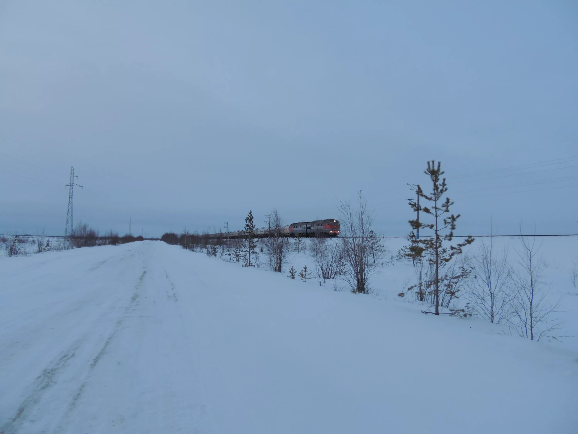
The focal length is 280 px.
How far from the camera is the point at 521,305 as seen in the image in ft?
22.6

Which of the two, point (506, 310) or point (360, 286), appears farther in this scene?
point (360, 286)

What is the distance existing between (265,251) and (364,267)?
16.3 meters

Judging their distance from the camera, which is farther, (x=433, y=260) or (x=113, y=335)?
(x=433, y=260)

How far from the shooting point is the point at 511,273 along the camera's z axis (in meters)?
13.8

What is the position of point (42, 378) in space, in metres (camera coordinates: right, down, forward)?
(-3.01, 1.97, 3.36)

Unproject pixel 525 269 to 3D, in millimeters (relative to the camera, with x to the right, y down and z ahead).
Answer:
(12518, 2773, 14594)

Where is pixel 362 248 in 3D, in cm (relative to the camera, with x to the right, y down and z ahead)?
(294, 128, 1103)

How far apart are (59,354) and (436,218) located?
8.38m

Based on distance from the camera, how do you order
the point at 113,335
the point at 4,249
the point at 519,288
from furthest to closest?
the point at 4,249, the point at 519,288, the point at 113,335

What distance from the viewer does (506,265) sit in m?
14.4

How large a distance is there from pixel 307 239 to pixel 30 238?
45996 millimetres

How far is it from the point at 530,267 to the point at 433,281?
7.07ft

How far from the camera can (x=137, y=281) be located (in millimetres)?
10359

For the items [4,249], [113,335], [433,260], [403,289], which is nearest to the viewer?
[113,335]

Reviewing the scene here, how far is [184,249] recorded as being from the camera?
1833 inches

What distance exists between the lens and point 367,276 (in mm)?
11688

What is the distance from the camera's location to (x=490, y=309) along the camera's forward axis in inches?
310

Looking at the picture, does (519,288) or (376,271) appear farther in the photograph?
(376,271)

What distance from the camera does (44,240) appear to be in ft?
161

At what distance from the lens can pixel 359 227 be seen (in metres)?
11.2

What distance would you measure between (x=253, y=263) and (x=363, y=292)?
541 inches

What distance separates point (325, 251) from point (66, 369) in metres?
13.0
